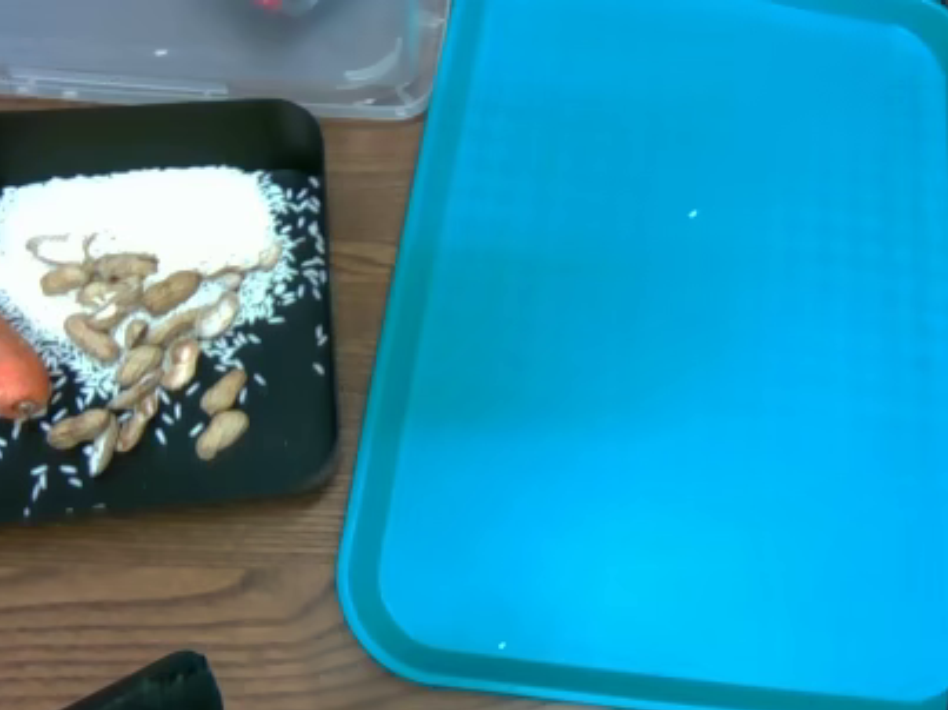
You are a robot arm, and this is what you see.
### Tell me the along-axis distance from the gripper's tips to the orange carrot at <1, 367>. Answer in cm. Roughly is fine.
Looks like 21 cm.

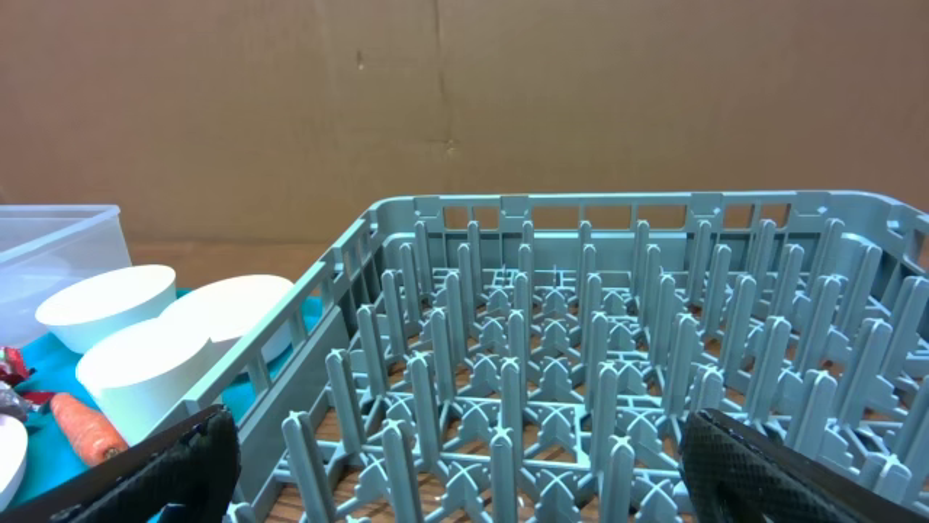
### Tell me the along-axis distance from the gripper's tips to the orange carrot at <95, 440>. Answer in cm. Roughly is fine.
Looks like 16 cm.

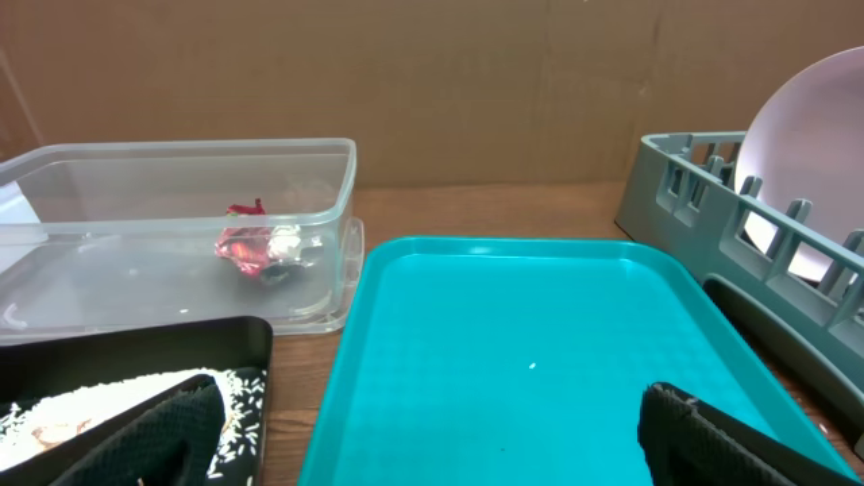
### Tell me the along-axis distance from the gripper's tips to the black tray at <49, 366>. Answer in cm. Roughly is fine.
Looks like 15 cm.

